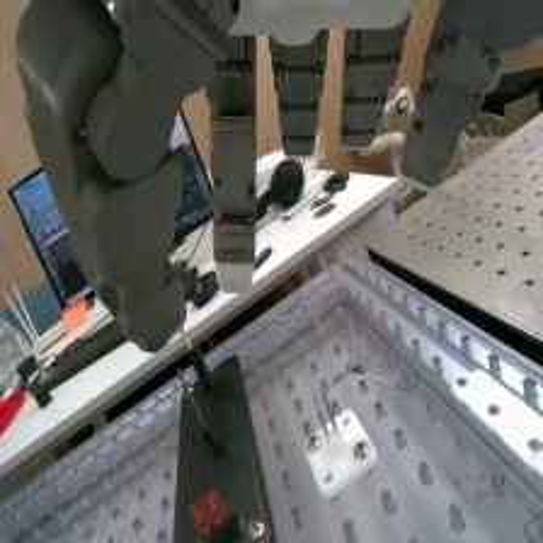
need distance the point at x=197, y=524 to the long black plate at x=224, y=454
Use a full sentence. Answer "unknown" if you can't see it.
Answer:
Going straight from the point at x=197, y=524 to the long black plate at x=224, y=454 covers 5.6 cm.
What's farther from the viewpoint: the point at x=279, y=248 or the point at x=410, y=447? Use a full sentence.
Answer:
Between the point at x=279, y=248 and the point at x=410, y=447, the one lying at greater depth is the point at x=279, y=248.
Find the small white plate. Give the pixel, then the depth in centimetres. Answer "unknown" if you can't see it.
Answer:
x=345, y=459, 20.7 cm
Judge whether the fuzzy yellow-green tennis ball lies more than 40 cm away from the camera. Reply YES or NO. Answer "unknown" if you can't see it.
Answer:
unknown
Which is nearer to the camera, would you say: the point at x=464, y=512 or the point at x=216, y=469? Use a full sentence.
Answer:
Looking at the point at x=464, y=512 and the point at x=216, y=469, the camera sits closer to the point at x=464, y=512.
